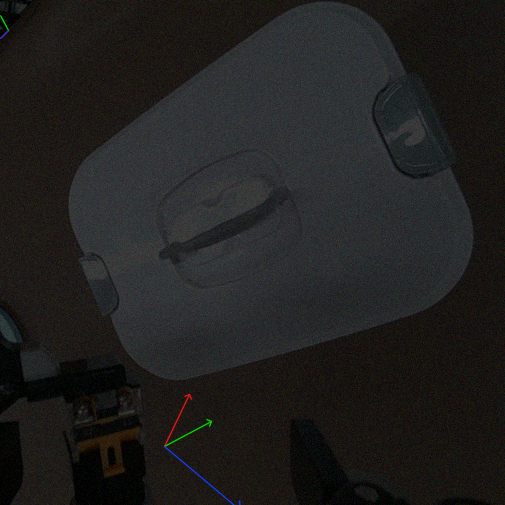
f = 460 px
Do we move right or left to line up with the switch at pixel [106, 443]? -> left
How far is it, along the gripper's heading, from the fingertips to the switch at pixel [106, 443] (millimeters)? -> 68mm
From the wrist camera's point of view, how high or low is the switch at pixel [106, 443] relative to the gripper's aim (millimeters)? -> down: 42mm
